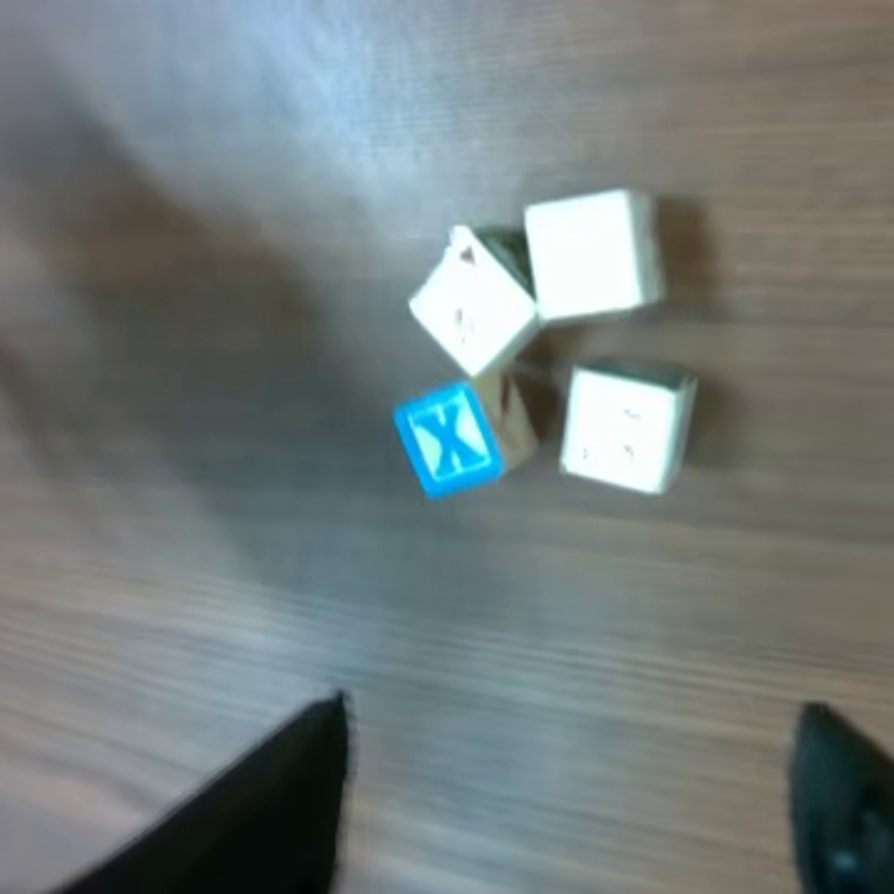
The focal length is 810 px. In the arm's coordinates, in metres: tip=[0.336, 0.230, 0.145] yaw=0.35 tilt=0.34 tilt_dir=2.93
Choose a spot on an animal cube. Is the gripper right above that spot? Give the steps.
Animal cube: pixel (632, 398)
Where the gripper would land: (727, 438)
Error right in the picture ≈ -0.023 m
Error up in the picture ≈ 0.016 m
Picture right, in the arm's axes = (cos(yaw), sin(yaw)) = (cos(0.35), sin(0.35)) = (0.939, 0.343)
Picture up, in the arm's axes = (-sin(yaw), cos(yaw)) = (-0.343, 0.939)
Move = error right · picture right + error up · picture up = -0.023 · (0.939, 0.343) + 0.016 · (-0.343, 0.939) = (-0.027, 0.007) m
Target = tip + move = (0.336, 0.230) + (-0.027, 0.007) = (0.309, 0.237) m
Length of the move = √((-0.027)² + 0.007²) = 0.028 m
Lined up (within 0.02 m)? 0.028 ≥ 0.02, so no
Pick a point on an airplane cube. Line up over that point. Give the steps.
Airplane cube: pixel (592, 232)
Where the gripper would land: (727, 438)
Error right in the picture ≈ -0.034 m
Error up in the picture ≈ 0.059 m
Picture right, in the arm's axes = (cos(yaw), sin(yaw)) = (cos(0.35), sin(0.35)) = (0.939, 0.343)
Picture up, in the arm's axes = (-sin(yaw), cos(yaw)) = (-0.343, 0.939)
Move = error right · picture right + error up · picture up = -0.034 · (0.939, 0.343) + 0.059 · (-0.343, 0.939) = (-0.052, 0.044) m
Target = tip + move = (0.336, 0.230) + (-0.052, 0.044) = (0.284, 0.274) m
Length of the move = √((-0.052)² + 0.044²) = 0.068 m
Lined up already (within 0.02 m)? 0.068 ≥ 0.02, so no
